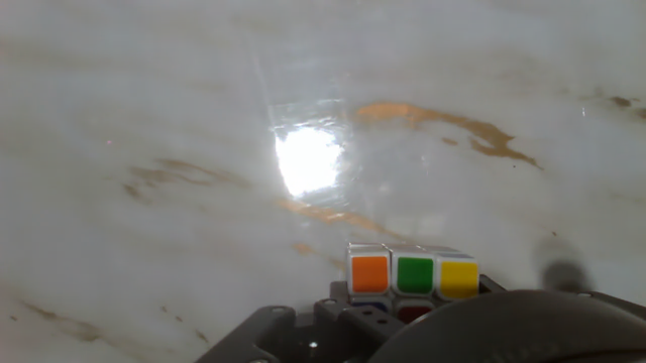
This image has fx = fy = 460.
[request] Give me the range from the camera to the point at (573, 109). I need it in centimetres. Answer in JSON.
[reply] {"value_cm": 27.2}
[request] The point at (526, 206) — depth in centimetres? Answer in JSON.
[reply] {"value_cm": 26.7}
[request] Tell me the distance from the camera to the point at (72, 318). I need it in centimetres. Answer in JSON.
[reply] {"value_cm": 26.9}
[request] Give me the range from the camera to the point at (397, 143). I need it in centimetres. Answer in JSON.
[reply] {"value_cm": 27.3}
